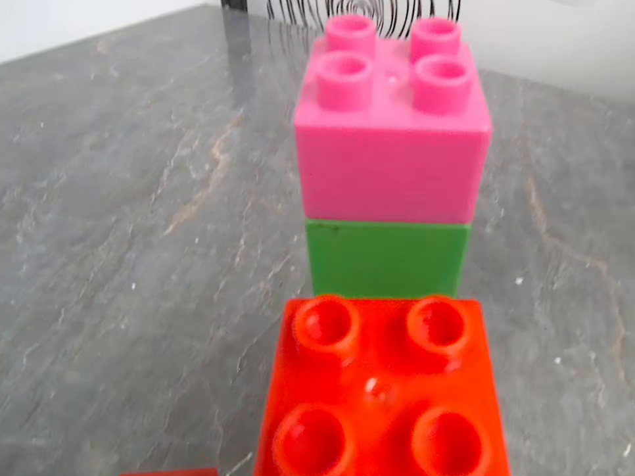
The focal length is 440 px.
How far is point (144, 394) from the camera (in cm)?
20.3
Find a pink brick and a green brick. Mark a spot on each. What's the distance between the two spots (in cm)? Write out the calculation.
Pink brick: at (394, 127), depth ≈ 7.0 cm
Green brick: at (368, 258), depth ≈ 8.7 cm
Offset in the image plane ≈ 2.0 cm
Depth offset = 8.7 - 7.0 = 1.7 cm
Distance = sqrt(offset in the image plane^2 + depth offset^2) = sqrt(2.0^2 + 1.7^2) = 2.6 cm
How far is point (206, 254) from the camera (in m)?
0.27
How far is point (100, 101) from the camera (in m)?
0.41
